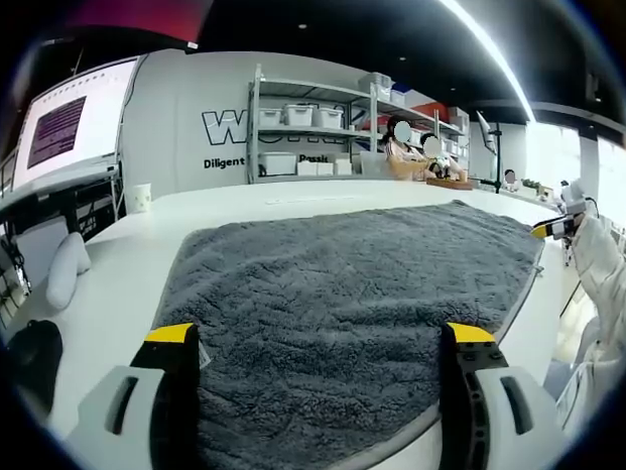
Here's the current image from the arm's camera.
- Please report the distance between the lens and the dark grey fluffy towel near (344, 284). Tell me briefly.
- The z-distance from the camera to the dark grey fluffy towel near (344, 284) is 0.168 m.
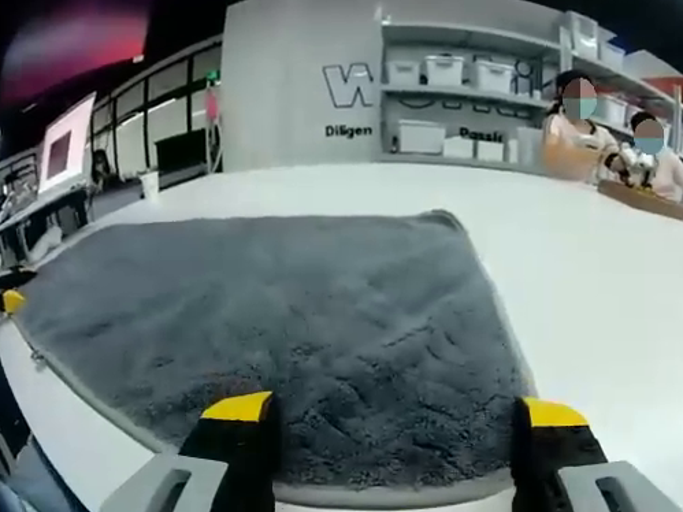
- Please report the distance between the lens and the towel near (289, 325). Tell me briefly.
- The z-distance from the camera to the towel near (289, 325) is 0.171 m.
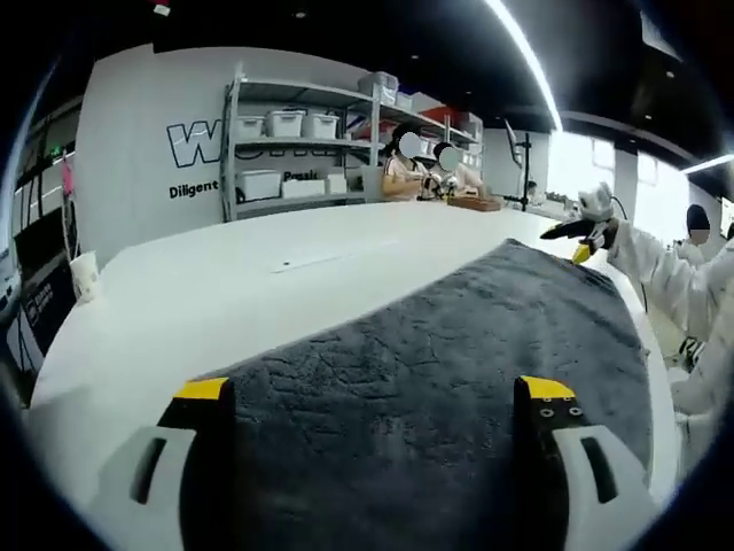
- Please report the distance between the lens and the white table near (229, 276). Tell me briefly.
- The z-distance from the camera to the white table near (229, 276) is 0.337 m.
